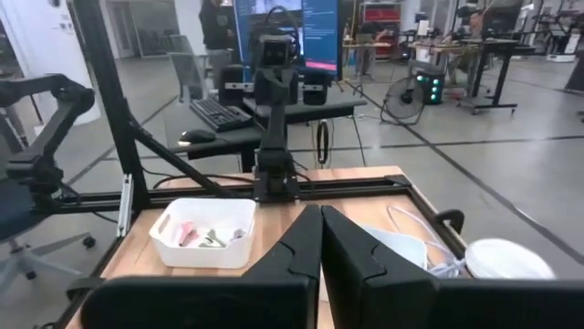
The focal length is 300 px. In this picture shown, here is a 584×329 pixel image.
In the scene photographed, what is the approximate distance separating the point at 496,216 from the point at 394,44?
4.21 m

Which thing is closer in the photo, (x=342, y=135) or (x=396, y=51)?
(x=342, y=135)

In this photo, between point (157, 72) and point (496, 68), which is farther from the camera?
point (496, 68)

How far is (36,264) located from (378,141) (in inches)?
133.95

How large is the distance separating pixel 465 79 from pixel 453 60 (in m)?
0.48

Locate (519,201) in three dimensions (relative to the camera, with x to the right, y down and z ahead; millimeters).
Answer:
(1906, 299, 2467)

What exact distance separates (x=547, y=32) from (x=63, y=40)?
296.72 inches

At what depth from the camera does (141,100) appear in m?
3.90

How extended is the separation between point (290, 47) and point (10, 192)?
1.74 metres

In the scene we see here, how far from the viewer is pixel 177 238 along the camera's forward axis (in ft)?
2.14

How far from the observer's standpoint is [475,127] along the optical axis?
4070 mm

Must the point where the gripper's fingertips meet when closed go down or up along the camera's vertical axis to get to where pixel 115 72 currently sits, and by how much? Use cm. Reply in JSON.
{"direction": "up", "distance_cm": 22.0}

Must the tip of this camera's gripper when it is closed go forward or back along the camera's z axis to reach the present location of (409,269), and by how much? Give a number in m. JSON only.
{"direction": "back", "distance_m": 0.047}

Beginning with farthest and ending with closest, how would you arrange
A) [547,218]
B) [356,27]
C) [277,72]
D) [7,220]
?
[356,27] > [547,218] > [7,220] > [277,72]

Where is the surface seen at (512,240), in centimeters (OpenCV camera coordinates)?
(152.1, 51.9, 203.4)

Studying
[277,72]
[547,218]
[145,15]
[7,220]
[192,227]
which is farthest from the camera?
[145,15]

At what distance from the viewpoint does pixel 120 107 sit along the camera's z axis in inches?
26.27

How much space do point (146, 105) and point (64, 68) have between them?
47.87 inches

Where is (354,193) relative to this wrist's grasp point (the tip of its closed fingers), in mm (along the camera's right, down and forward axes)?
(162, 59, 727)

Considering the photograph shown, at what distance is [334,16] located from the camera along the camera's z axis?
3.106ft

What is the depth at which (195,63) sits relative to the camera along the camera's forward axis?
329.2 centimetres

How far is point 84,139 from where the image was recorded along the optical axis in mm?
3739

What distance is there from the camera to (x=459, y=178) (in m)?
2.84

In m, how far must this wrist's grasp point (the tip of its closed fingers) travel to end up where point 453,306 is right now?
0.07

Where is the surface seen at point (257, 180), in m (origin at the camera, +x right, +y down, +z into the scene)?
(-0.102, 0.042, 0.857)

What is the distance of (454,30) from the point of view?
15.890 feet

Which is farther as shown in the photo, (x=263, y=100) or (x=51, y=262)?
(x=51, y=262)
